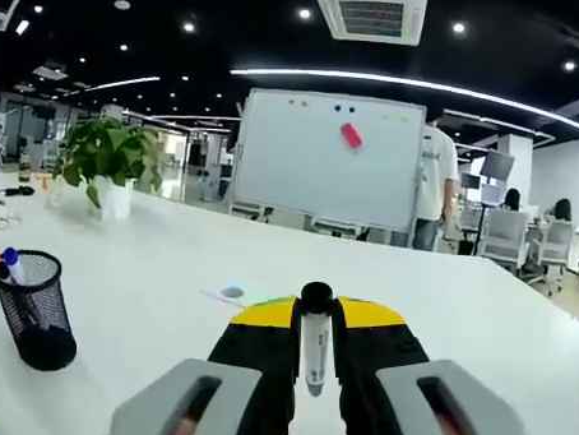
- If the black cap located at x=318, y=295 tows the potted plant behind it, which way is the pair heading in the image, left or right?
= right
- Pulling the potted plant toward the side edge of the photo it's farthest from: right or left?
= right
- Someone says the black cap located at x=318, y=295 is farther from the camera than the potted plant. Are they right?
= no
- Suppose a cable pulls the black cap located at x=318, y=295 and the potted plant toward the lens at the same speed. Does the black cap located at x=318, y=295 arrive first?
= yes
